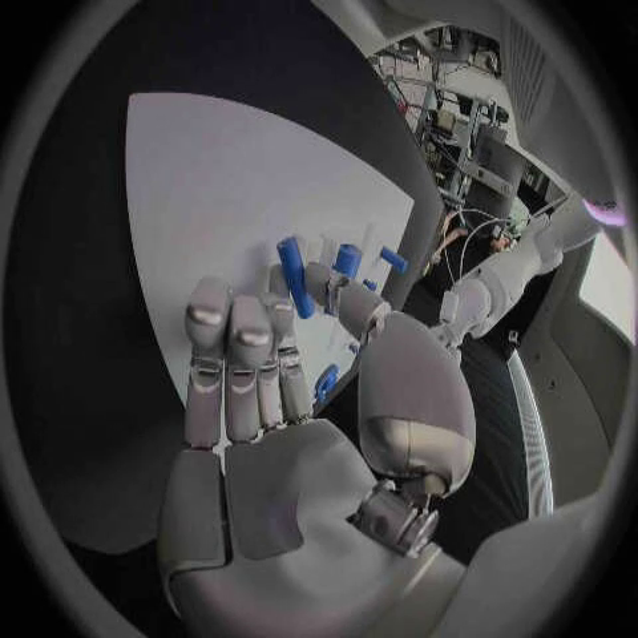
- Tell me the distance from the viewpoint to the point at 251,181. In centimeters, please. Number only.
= 9.2
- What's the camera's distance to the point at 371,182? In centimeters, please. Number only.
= 16.8
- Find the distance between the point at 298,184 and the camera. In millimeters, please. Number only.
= 114
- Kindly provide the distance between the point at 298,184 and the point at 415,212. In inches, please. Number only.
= 12.5
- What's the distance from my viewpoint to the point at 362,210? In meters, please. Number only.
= 0.180
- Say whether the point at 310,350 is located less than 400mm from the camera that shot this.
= yes
